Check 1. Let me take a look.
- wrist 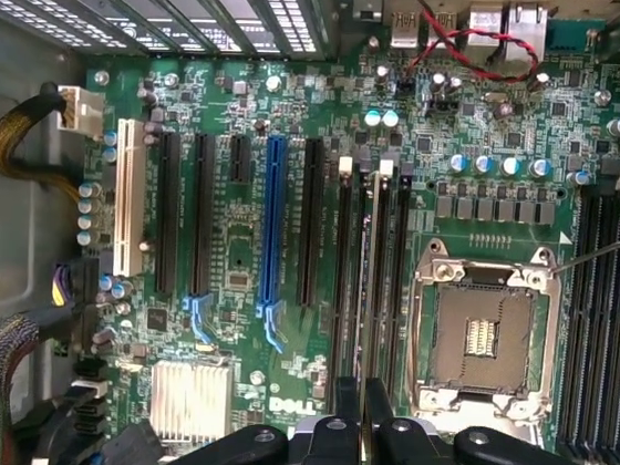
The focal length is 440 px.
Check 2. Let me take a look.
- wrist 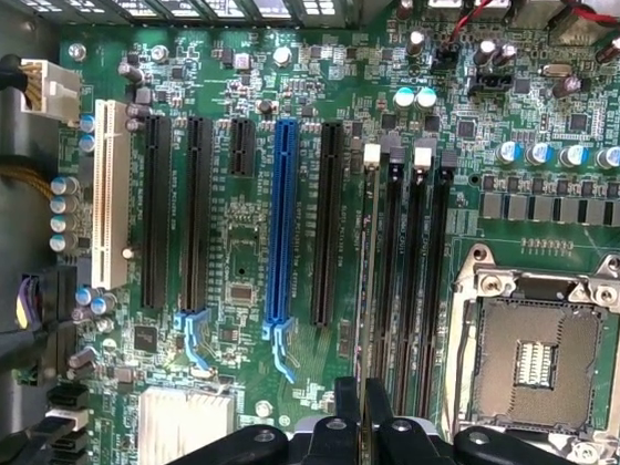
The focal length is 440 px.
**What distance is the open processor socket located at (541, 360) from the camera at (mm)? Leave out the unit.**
189

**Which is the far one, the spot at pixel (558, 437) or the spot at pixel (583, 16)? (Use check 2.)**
spot at pixel (558, 437)

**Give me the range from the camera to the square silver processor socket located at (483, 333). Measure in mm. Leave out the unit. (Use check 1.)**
231

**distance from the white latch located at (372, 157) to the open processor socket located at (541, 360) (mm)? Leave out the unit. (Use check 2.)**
117

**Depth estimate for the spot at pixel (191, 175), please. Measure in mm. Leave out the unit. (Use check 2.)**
200

